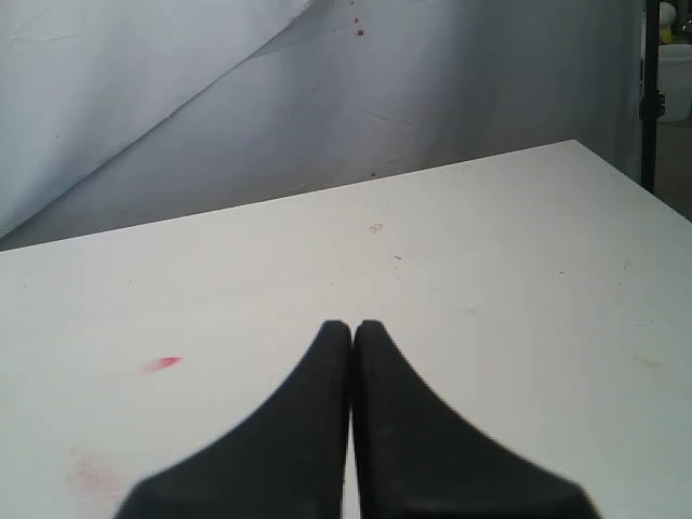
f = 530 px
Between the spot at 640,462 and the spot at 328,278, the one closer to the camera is the spot at 640,462.
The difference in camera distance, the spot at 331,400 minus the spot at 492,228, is -462mm.
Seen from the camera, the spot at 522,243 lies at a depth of 510mm.
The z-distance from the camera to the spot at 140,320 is 513mm.
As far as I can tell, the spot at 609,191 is 567mm from the camera.
